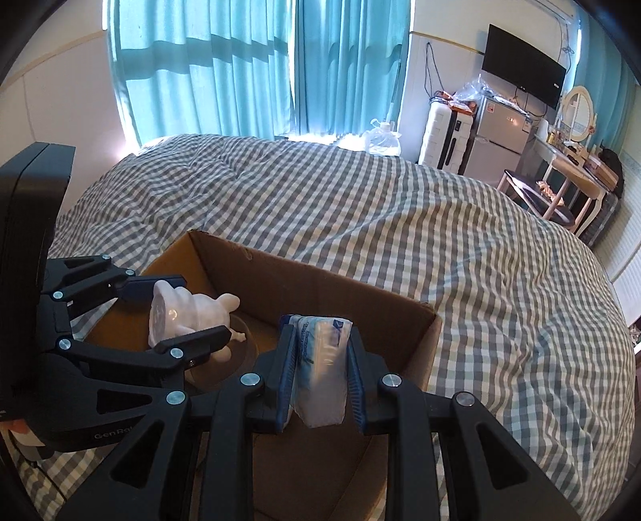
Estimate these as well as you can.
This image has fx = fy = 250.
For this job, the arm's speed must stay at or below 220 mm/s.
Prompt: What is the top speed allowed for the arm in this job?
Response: The arm may move at up to 220 mm/s.

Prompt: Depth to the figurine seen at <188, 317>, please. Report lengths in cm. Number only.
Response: 13.9

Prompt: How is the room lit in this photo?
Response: Daylight comes in through the curtained windows at the back.

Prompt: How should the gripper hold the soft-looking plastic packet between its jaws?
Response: Gently, without crushing it

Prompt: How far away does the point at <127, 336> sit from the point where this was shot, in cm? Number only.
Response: 15.8

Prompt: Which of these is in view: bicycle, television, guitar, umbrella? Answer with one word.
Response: Television

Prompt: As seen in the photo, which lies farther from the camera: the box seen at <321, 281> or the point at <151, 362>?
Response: box seen at <321, 281>

